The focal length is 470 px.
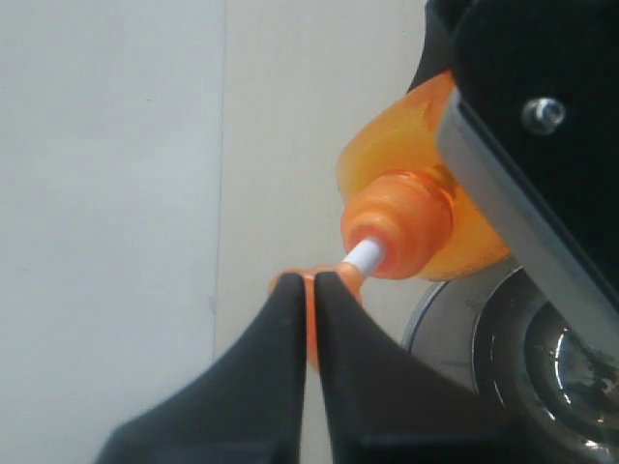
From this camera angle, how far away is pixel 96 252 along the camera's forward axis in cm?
39.2

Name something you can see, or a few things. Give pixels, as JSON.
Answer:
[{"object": "white stem", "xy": [367, 255]}]

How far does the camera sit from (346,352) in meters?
0.08

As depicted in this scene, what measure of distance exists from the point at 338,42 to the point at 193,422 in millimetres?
348

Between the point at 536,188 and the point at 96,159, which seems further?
the point at 96,159

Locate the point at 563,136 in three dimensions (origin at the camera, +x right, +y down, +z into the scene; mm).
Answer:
(44, -13, 83)

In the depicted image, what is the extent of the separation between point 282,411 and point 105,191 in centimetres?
38.0

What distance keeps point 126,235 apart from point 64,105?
121mm

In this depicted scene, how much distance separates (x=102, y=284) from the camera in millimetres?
392

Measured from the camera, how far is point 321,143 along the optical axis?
366 mm

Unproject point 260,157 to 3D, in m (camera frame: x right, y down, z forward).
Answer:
(-0.038, -0.043, 0.379)

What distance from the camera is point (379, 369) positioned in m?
0.07

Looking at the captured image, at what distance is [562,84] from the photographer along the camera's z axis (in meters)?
0.08

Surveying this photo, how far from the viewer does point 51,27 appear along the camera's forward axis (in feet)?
1.34

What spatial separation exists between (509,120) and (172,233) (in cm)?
34.7

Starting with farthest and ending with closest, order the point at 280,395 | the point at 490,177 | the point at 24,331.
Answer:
1. the point at 24,331
2. the point at 490,177
3. the point at 280,395

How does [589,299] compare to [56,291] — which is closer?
[589,299]

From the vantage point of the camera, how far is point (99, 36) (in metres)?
0.41
